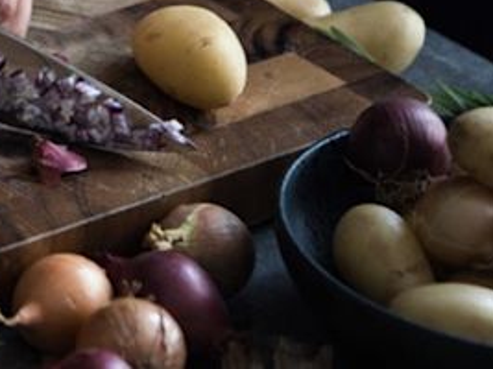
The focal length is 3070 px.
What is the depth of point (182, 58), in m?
1.10
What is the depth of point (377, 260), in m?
0.94
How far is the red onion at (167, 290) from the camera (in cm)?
97.2
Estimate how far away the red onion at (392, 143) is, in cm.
97.2
